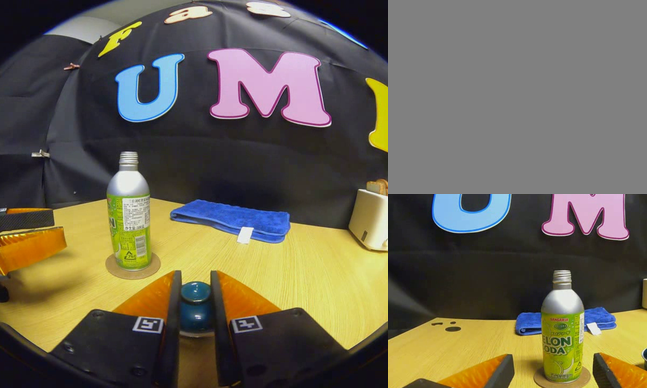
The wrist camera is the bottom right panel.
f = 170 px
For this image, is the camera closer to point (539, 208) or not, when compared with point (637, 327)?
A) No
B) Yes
A
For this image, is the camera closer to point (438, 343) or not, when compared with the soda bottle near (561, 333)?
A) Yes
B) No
B
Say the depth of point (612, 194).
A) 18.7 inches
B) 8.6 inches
A
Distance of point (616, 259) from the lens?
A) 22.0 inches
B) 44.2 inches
A
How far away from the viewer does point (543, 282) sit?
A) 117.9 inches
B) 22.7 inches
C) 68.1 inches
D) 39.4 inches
B
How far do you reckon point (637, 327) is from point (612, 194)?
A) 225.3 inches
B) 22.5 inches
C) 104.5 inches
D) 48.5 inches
B
